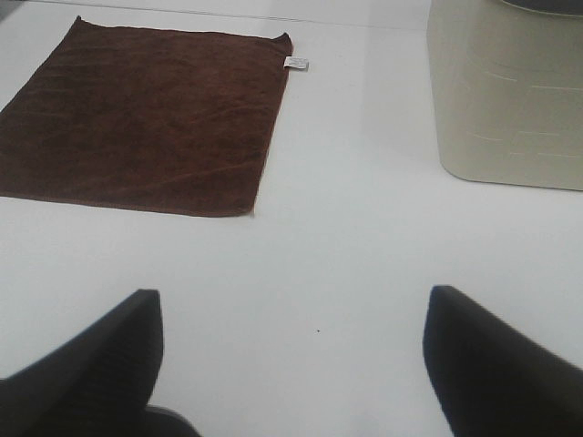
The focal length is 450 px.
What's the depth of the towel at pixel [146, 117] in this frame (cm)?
54.7 centimeters

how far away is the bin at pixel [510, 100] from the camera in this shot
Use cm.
37.2 centimeters

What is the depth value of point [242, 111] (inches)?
21.7 inches

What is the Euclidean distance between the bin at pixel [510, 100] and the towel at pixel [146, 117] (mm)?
393 millimeters

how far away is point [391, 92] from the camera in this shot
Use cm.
57.3 centimeters

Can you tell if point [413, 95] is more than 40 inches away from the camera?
nope

